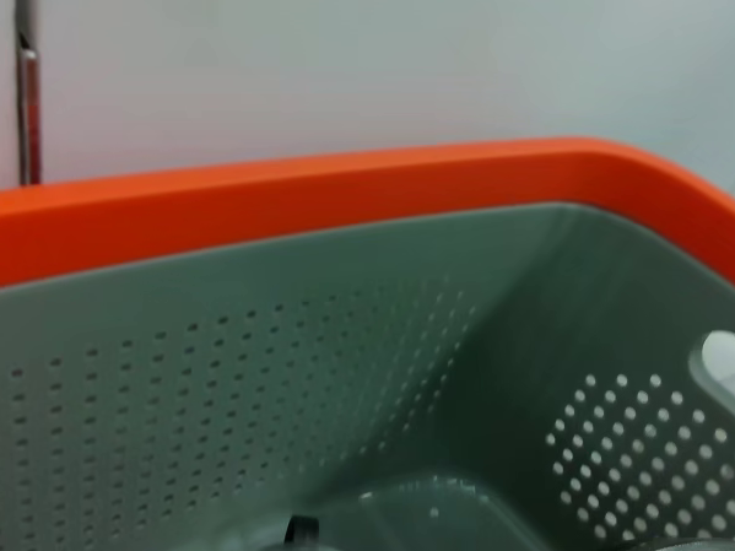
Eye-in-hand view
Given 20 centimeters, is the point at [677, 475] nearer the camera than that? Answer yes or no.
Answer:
no
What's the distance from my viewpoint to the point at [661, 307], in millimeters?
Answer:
about 294 millimeters
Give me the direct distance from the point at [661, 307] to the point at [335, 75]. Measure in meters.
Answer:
about 0.16 meters
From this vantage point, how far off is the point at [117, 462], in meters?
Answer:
about 0.26 meters
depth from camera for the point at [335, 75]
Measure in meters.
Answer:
about 0.24 meters
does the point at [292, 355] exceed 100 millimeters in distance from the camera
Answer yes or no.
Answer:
yes
